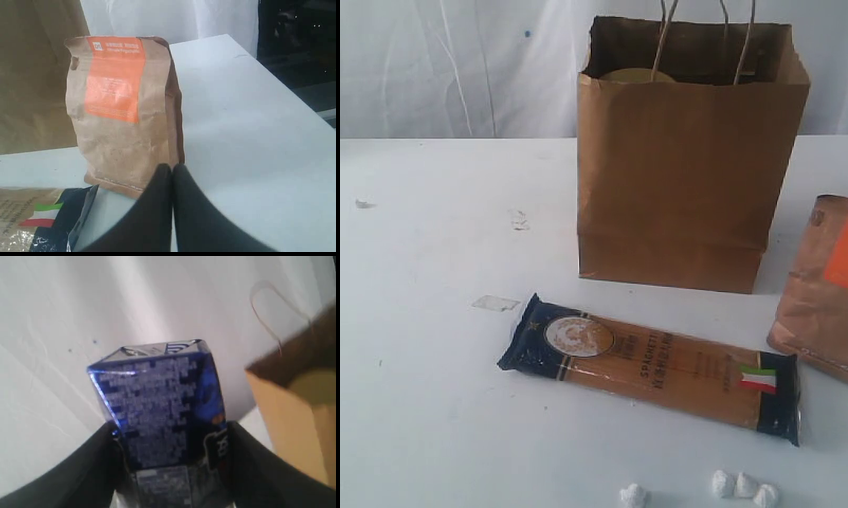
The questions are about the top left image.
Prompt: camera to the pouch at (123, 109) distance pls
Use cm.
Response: About 26.9 cm.

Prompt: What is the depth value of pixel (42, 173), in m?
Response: Approximately 0.397 m.

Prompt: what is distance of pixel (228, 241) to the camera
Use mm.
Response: It's roughly 61 mm from the lens.

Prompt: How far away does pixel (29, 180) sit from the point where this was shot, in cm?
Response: Somewhere near 38.9 cm.

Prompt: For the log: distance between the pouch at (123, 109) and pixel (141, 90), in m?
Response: That's roughly 0.032 m.

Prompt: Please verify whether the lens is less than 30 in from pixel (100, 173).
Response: yep

